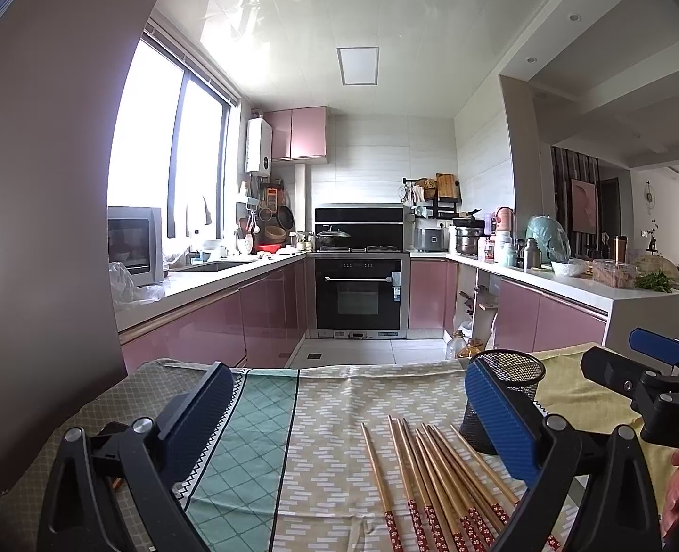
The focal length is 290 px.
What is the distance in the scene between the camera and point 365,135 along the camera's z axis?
284.6cm

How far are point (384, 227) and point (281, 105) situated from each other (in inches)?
64.52

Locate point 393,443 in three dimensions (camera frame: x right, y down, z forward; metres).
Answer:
(0.060, 0.189, 0.284)

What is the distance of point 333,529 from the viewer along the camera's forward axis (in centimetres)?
17.0

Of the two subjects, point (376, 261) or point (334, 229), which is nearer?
point (376, 261)

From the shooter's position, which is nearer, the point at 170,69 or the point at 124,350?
the point at 124,350

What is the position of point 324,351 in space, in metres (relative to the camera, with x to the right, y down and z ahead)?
(-0.122, 0.618, 2.333)

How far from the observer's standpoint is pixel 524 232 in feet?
5.549

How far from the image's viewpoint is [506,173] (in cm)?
173.1

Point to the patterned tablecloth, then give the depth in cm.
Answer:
[328,428], 31.8 cm

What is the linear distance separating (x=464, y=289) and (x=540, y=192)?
0.944 meters

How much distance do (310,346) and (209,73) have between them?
2.383m

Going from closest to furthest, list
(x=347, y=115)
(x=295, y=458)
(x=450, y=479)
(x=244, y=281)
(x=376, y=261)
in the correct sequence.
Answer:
(x=450, y=479)
(x=295, y=458)
(x=244, y=281)
(x=376, y=261)
(x=347, y=115)

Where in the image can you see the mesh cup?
(512, 386)

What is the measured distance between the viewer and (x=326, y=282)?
8.335ft

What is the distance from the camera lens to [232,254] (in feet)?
7.622

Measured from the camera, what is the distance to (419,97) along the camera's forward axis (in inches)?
90.88

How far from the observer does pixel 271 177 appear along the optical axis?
2932 millimetres

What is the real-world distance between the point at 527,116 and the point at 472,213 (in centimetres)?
93.4
